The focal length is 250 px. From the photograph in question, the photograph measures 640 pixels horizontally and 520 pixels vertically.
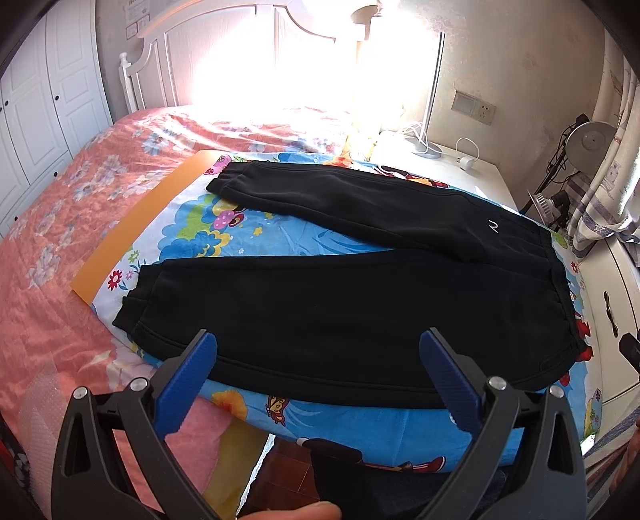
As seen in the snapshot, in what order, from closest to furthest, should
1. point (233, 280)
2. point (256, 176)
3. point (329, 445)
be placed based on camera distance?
point (329, 445) → point (233, 280) → point (256, 176)

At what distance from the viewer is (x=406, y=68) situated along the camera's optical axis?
2.121ft

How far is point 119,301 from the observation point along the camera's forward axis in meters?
0.343

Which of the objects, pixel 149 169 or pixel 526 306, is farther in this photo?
pixel 149 169

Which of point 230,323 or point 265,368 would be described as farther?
point 230,323

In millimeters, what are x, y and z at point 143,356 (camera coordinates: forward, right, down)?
(292, -270, 142)

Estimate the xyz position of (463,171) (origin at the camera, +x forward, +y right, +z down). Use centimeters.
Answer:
(70.1, 49.7, -31.8)

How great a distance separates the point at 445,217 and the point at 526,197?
2.749 feet

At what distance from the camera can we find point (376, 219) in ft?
1.402

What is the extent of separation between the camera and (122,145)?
69.5cm

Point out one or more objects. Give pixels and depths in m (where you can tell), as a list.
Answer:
- pink floral bed (60, 224)
- blue cartoon-print cloth (224, 236): 0.451 m

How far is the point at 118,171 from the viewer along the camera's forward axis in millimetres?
654

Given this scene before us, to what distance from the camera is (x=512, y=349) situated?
28.7 centimetres

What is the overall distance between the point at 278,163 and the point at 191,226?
0.280 meters

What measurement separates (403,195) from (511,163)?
733mm

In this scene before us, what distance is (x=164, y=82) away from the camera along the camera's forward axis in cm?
86.8

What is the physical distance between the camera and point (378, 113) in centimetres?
82.6

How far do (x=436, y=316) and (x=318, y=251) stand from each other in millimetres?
216
